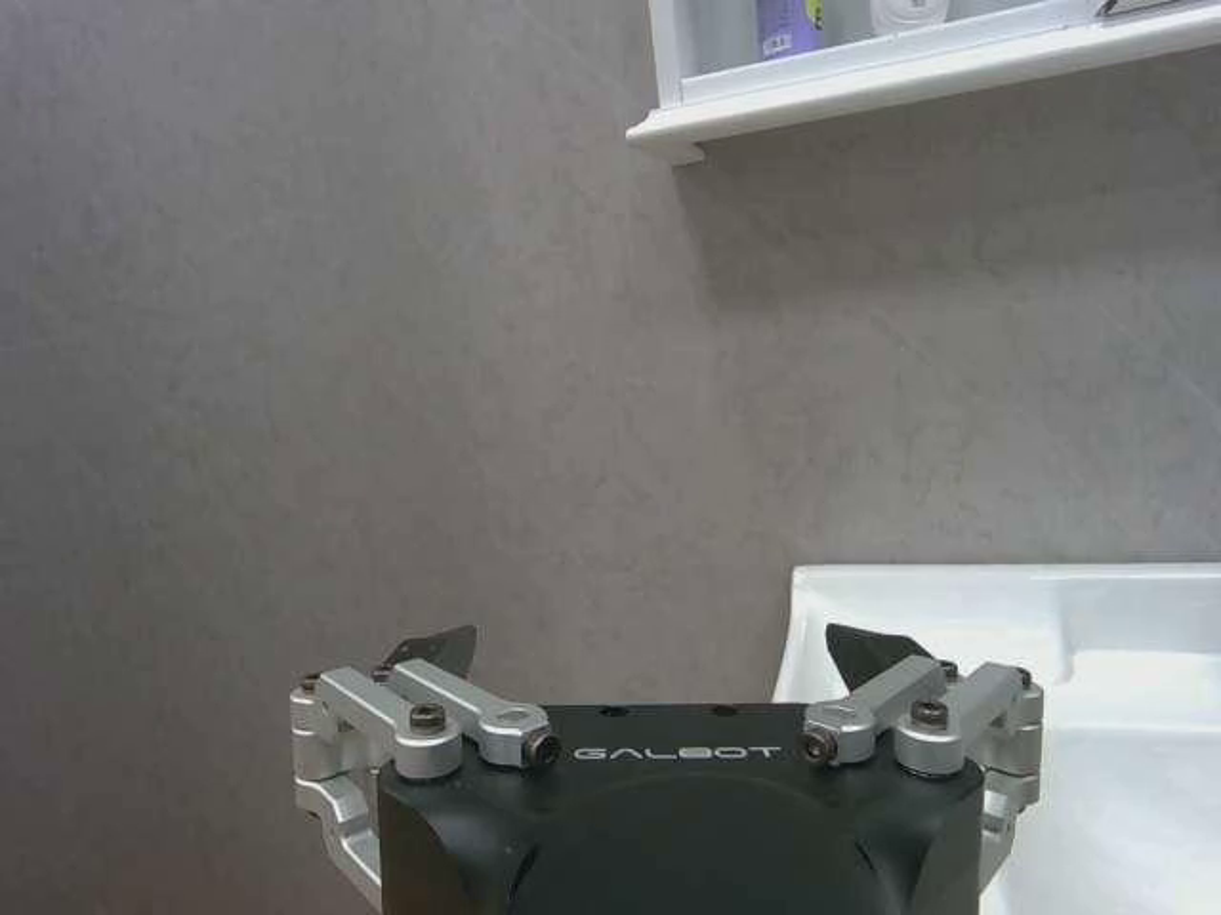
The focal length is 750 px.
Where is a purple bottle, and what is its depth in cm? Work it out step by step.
Location: (777, 37)
Opposite edges: (758, 30), (823, 30)
Apparent size = 823 - 758 = 65 px
True size ≈ 4.5 cm
Distance from the camera = focal length × true size / apparent size = 750 × 4.5 / 65 = 51.9 cm
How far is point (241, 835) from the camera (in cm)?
104.4
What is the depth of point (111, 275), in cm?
85.5
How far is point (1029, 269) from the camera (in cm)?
57.4
